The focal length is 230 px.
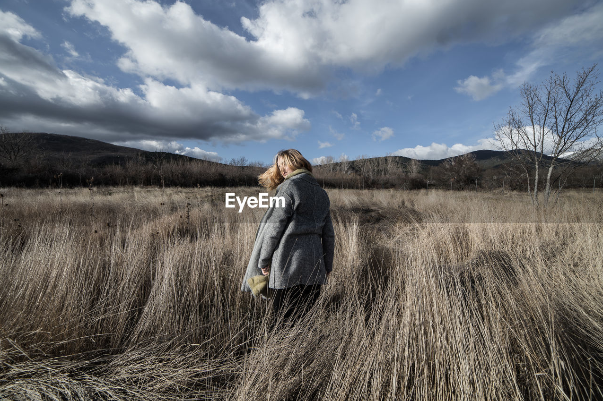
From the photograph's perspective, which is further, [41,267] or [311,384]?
[41,267]

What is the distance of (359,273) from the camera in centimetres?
334

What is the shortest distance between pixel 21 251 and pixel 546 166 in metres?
14.7

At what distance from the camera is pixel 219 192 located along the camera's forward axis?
16301mm

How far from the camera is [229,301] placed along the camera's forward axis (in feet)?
8.78

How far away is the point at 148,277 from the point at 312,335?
2.39m

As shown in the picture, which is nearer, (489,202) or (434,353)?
(434,353)

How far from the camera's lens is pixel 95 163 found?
5047cm

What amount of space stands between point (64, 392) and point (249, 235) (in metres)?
2.72

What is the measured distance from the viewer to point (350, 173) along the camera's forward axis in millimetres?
40280

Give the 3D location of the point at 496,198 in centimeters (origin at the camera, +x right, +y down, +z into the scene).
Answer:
(1400, -12, 1659)

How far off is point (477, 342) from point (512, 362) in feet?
0.57

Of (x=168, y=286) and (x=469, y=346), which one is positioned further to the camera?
(x=168, y=286)

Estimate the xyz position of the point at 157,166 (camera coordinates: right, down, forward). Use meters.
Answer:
(-15.43, -3.63, 24.82)

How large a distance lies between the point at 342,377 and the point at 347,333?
287mm

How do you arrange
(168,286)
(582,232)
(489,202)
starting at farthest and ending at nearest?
(489,202)
(582,232)
(168,286)

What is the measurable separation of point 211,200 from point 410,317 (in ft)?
36.8

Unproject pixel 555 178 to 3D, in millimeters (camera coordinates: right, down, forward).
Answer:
(9936, -861, 9034)

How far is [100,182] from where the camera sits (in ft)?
67.8

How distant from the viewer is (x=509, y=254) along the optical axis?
3.31 metres

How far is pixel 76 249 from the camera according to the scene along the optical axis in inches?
125

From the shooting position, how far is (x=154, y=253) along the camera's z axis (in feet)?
12.7

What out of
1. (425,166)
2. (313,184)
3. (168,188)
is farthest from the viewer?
(425,166)
